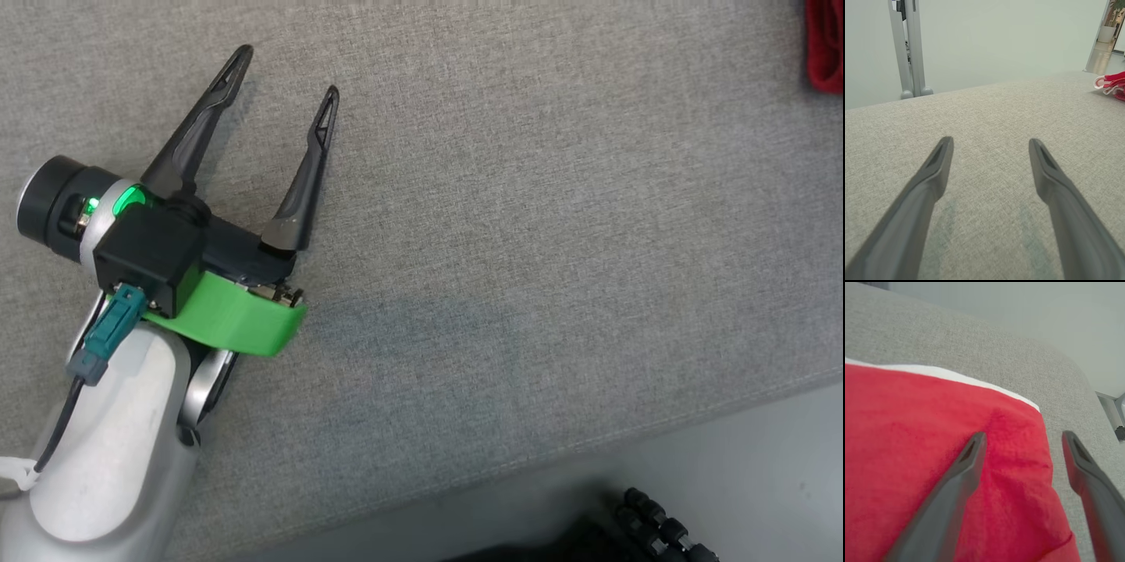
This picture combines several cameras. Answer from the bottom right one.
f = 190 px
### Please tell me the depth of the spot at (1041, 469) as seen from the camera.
About 10.7 centimeters.

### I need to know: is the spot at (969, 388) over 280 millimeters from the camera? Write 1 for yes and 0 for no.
0

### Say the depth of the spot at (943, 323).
About 21.9 centimeters.

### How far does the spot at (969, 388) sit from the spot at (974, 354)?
About 9.1 centimeters.

